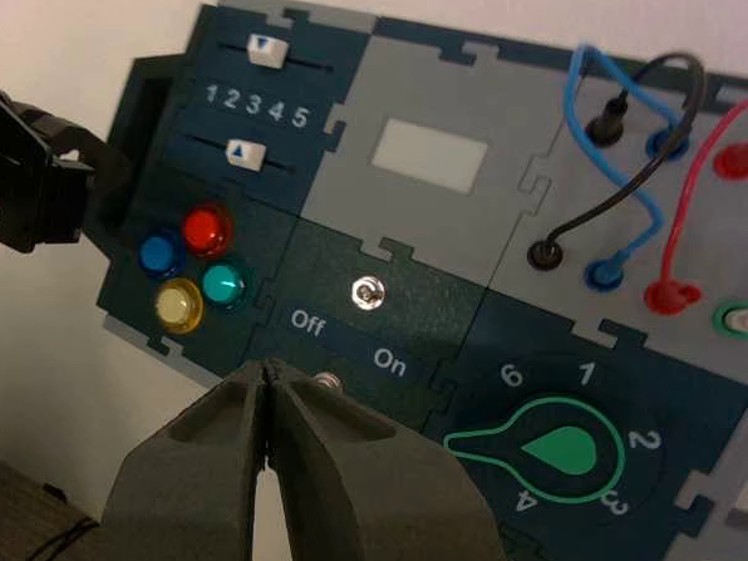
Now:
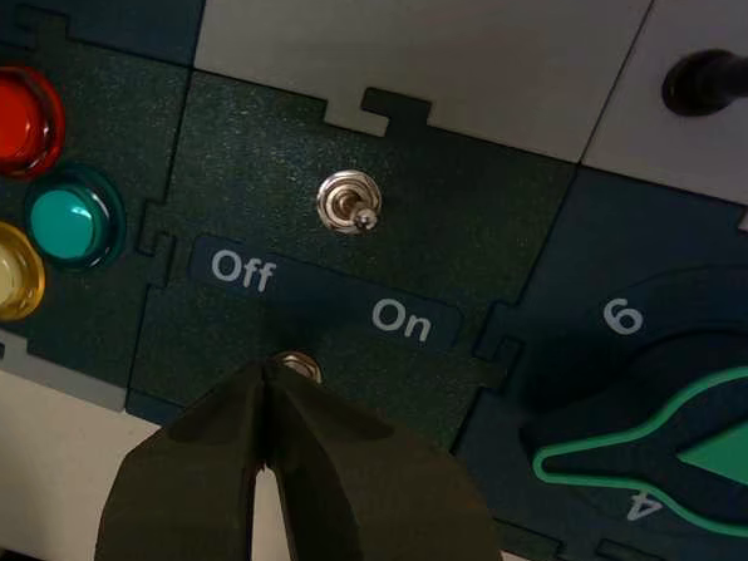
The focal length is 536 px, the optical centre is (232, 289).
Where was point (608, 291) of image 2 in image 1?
[503, 359]
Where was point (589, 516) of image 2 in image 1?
[492, 504]
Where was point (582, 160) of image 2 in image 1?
[489, 286]
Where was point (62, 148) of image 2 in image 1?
[227, 246]
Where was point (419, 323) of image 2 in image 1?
[399, 365]
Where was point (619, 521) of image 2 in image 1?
[511, 510]
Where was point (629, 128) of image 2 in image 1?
[512, 273]
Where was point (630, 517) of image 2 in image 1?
[517, 508]
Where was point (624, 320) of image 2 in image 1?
[512, 378]
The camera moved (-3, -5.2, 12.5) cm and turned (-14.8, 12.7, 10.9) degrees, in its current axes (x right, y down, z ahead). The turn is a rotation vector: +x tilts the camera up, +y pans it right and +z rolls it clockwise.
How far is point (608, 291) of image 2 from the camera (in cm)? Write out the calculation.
Same point in image 1: (503, 359)
Lens distortion: small
With the camera's turn undone = (503, 359) rotated by (14.8, -12.7, -10.9) degrees = (364, 182)
Parallax in x = 364 − 608 = -244 px
Pixels from centre = 364 − 232 = 132 px
Depth = (focal length × move right − pixels from centre × move ahead) / parallax = (536 × (-3) − 132 × 12.5) / (-244) = (-1608 − 1650) / (-244) = -3258 / (-244) = 13.4 cm
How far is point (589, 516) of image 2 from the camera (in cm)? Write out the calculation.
Same point in image 1: (492, 504)
Lens distortion: small
With the camera's turn undone = (492, 504) rotated by (14.8, -12.7, -10.9) degrees = (366, 311)
Parallax in x = 366 − 589 = -223 px
Pixels from centre = 366 − 232 = 134 px
Depth = (focal length × move right − pixels from centre × move ahead) / parallax = (536 × (-3) − 134 × 12.5) / (-223) = (-1608 − 1675) / (-223) = -3283 / (-223) = 14.7 cm
